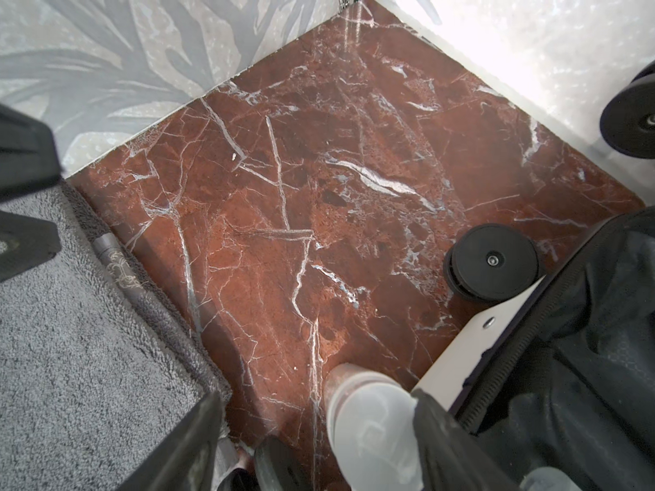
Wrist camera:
Is the white bottle at pixel (373, 429) nearer the camera than pixel (237, 256), or is it the reverse?
Options: the white bottle at pixel (373, 429) | pixel (237, 256)
the white bottle at pixel (373, 429)

Between pixel (351, 152) and pixel (243, 323), what's closest to the camera?
Options: pixel (351, 152) | pixel (243, 323)
pixel (243, 323)

How far from the camera would you say pixel (170, 239) is?
Options: 27.2 centimetres | 16.5 centimetres
27.2 centimetres

Along the viewing direction, how far away is pixel (299, 412)?
Options: 46.7 centimetres | 32.2 centimetres | 22.3 centimetres
22.3 centimetres

Does pixel (341, 37) appear deeper in the image than pixel (283, 215)?
Options: No | Yes
Yes

Let me check the distance from pixel (283, 215) to the white bottle at pixel (373, 429).
Options: 5.6 centimetres | 41.8 centimetres | 10.9 centimetres | 21.3 centimetres
21.3 centimetres

